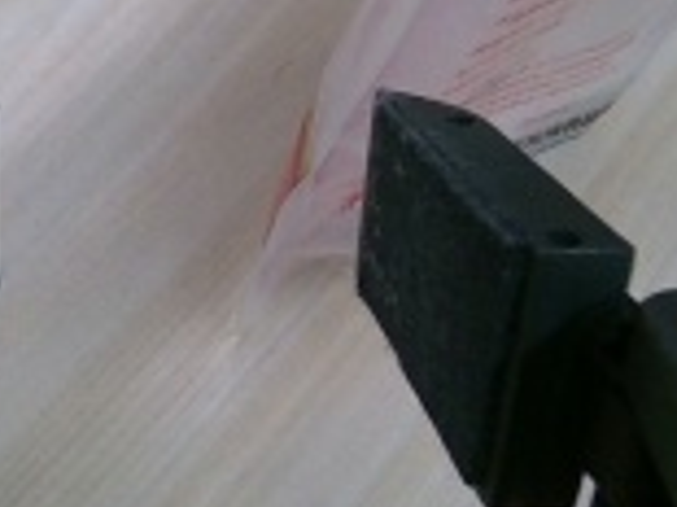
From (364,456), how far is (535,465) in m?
0.110

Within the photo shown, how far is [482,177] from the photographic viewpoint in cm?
9.6

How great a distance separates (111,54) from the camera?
0.724 ft

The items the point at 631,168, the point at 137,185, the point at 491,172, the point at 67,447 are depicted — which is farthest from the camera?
the point at 631,168

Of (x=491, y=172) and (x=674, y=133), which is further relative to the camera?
(x=674, y=133)

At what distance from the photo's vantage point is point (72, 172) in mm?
206

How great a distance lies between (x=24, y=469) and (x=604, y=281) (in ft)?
0.427

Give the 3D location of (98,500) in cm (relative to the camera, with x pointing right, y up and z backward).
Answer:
(-4.6, -4.8, -18.1)

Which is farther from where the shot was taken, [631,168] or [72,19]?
[631,168]

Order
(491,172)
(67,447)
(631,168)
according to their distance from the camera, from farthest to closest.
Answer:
(631,168) → (67,447) → (491,172)

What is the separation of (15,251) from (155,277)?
31mm

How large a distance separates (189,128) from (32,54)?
0.138 feet

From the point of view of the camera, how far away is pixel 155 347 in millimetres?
196

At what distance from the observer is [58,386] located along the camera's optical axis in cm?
18.7

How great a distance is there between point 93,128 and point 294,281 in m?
0.057

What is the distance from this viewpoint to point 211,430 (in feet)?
0.634

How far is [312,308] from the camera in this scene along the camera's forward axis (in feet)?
0.687

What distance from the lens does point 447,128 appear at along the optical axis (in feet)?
0.345

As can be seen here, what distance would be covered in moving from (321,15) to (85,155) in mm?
73

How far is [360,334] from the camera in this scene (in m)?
0.210

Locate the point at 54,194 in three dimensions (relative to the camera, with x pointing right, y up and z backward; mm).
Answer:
(-62, 13, -203)

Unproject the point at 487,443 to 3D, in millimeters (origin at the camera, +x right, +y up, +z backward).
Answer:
(13, -17, -92)
